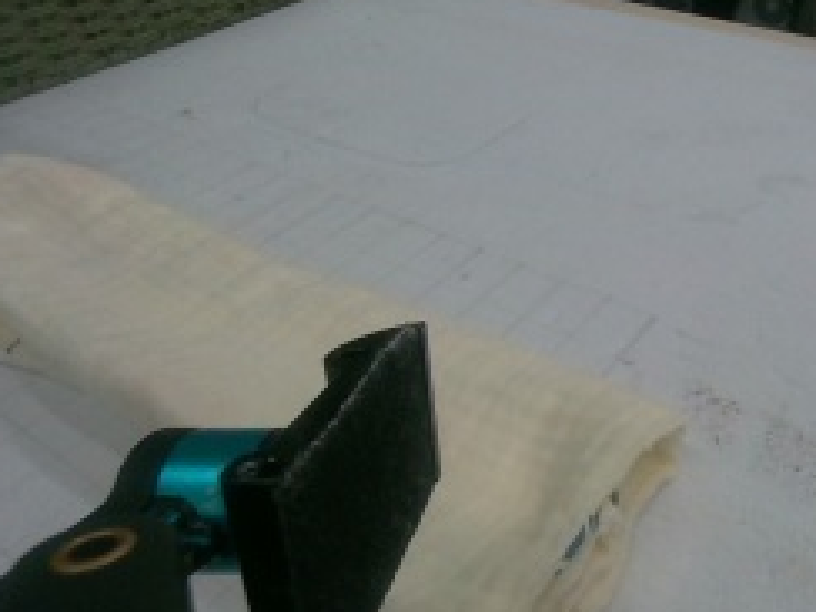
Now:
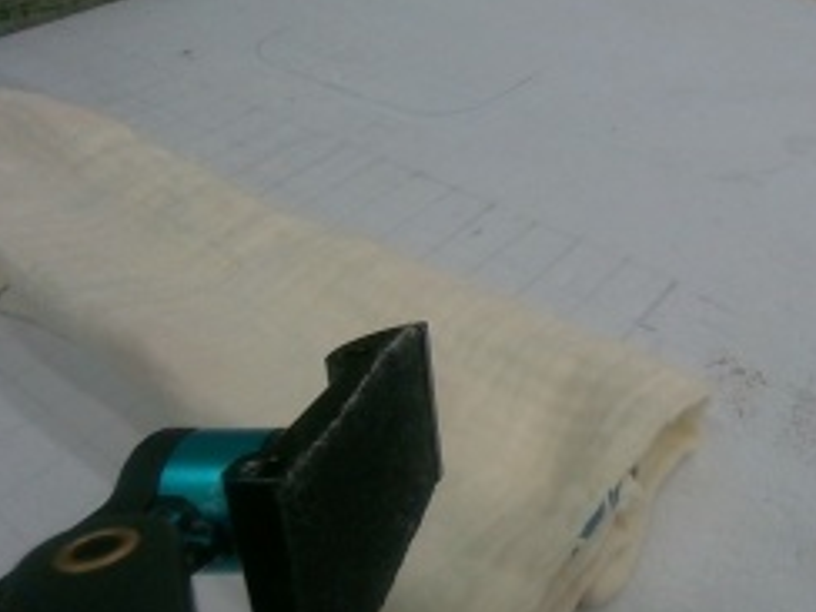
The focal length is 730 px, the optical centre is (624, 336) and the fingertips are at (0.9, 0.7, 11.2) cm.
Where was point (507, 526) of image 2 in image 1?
[495, 552]
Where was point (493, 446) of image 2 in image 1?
[481, 478]
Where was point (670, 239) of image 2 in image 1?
[649, 277]
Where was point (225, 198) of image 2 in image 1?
[226, 251]
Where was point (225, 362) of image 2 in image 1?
[229, 406]
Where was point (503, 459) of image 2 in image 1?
[491, 490]
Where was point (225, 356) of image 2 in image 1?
[229, 400]
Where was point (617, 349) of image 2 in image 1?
[598, 383]
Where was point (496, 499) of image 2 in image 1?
[485, 528]
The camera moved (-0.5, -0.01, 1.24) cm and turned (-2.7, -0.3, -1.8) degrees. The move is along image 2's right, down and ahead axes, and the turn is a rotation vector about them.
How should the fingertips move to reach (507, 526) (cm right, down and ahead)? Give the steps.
Match in image 1: (495, 552)
Lens distortion: small
Corrected for the turn = (495, 552) rotated by (2.7, 0.3, 1.8) degrees = (494, 511)
Shift in y = 511 - 526 = -15 px
Pixels from centre = 511 - 336 = 175 px
Depth = (focal length * move down - pixels from centre * move ahead) / shift = (730 * (-0.01) - 175 * 1.24) / (-15) = (-7.3 - 217) / (-15) = -224.3 / (-15) = 15.0 cm
Right of the camera = (x - centre x) * depth / focal length = (507 - 624) * 15.0 / 730 = -2.4 cm
Down from the camera = (y - centre y) * depth / focal length = (526 - 336) * 15.0 / 730 = 3.9 cm
Offset = (right, down, depth) - fingertips = (-2.4, 3.9, 15.0) - (0.9, 0.7, 11.2) = (-3.3, 3.2, 3.8) cm
If I closed now, would that point be between the fingertips? no
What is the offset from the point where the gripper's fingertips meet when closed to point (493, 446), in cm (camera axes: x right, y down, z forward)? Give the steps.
Match in image 1: (481, 478)
Lens distortion: small
Corrected for the turn = (481, 478) rotated by (2.7, 0.3, 1.8) degrees = (482, 438)
Shift in x = 482 - 493 = -11 px
Pixels from centre = 482 - 624 = -142 px
Depth = (focal length * move right - pixels from centre * move ahead) / shift = (730 * (-0.5) - (-142) * 1.24) / (-11) = (-365 - (-176.08)) / (-11) = -188.92 / (-11) = 17.2 cm
Right of the camera = (x - centre x) * depth / focal length = (493 - 624) * 17.2 / 730 = -3.1 cm
Down from the camera = (y - centre y) * depth / focal length = (446 - 336) * 17.2 / 730 = 2.6 cm
Offset = (right, down, depth) - fingertips = (-3.1, 2.6, 17.2) - (0.9, 0.7, 11.2) = (-4.0, 1.9, 6.0) cm
If I closed now, would that point be between the fingertips? no
